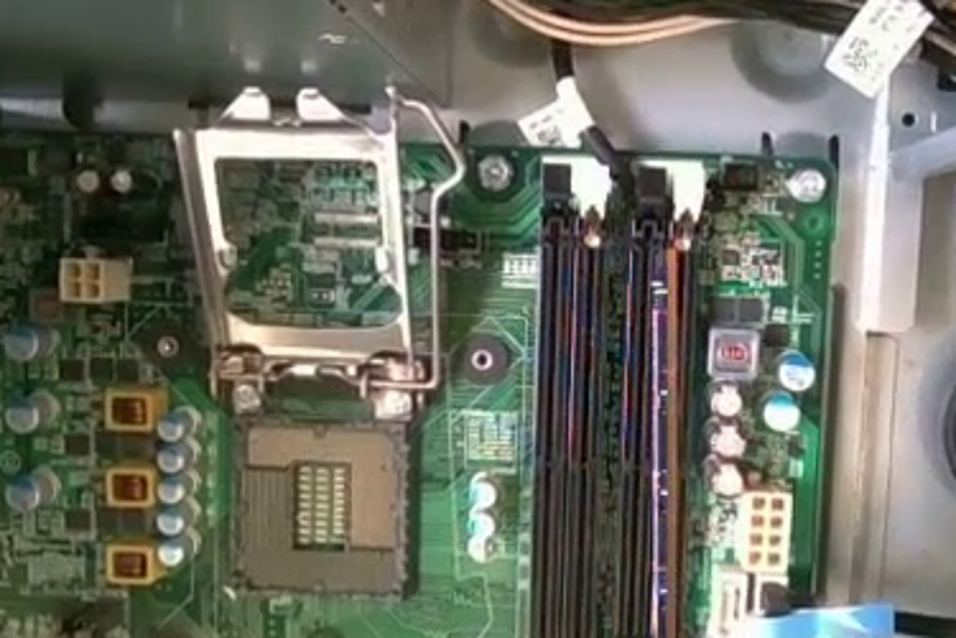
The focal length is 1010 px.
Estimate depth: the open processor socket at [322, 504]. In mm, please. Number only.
241

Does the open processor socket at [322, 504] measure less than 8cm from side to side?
yep

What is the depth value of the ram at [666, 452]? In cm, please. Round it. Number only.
23

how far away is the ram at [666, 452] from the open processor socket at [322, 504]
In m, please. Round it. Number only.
0.08

